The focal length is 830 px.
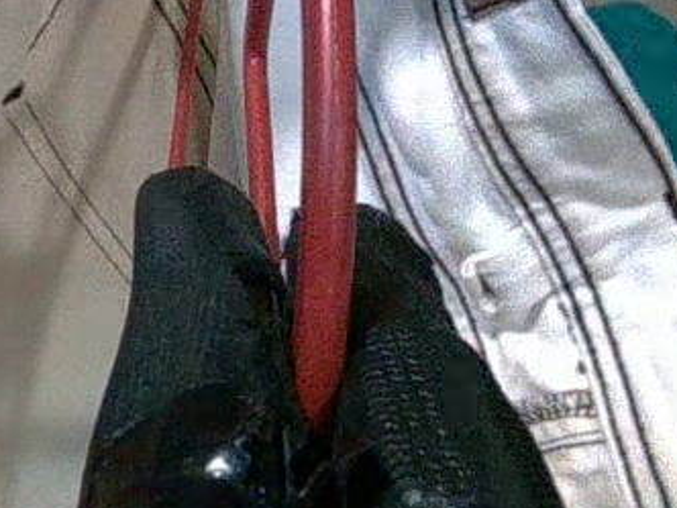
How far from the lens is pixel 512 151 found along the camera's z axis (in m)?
0.13

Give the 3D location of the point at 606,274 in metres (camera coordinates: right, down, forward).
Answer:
(0.040, 0.003, 0.132)

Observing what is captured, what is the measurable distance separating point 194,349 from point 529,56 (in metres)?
0.09

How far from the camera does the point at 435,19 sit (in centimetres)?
13.3

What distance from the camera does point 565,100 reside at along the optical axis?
0.436ft

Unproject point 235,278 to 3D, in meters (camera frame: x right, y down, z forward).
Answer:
(-0.009, 0.002, 0.069)

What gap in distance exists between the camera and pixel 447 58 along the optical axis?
0.13 metres

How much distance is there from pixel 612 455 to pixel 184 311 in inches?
3.61

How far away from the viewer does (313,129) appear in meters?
0.07

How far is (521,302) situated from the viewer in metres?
0.13

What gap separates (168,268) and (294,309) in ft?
0.04

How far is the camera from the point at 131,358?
6.4 cm

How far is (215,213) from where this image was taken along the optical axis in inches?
3.04

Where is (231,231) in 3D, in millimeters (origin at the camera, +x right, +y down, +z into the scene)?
(-10, -2, 75)

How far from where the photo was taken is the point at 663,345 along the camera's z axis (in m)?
0.14
